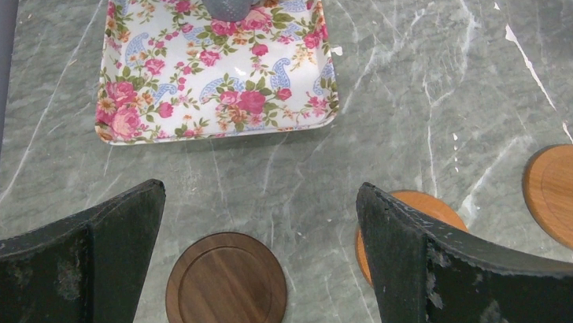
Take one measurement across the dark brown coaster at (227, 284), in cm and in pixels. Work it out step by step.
Real span ≈ 8.9 cm
Edge pixels: (168, 282), (286, 282)
Span in the image = 286 - 168 = 118 px
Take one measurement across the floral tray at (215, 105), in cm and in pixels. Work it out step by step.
Real span ≈ 21.6 cm
Edge pixels: (103, 50), (329, 50)
Span in the image = 329 - 103 = 226 px
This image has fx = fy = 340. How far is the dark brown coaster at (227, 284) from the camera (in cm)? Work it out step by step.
Depth = focal length × real span / span in the image = 340 × 8.9 / 118 = 25.6 cm
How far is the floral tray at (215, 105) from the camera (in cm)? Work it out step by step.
Depth = focal length × real span / span in the image = 340 × 21.6 / 226 = 32.5 cm
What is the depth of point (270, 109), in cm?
31.1
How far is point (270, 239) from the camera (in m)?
0.27
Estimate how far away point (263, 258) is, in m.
0.26
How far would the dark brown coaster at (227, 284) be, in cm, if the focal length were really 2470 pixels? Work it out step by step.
Depth = focal length × real span / span in the image = 2470 × 8.9 / 118 = 186.3 cm
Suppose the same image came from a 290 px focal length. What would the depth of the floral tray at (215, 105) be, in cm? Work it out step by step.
Depth = focal length × real span / span in the image = 290 × 21.6 / 226 = 27.7 cm
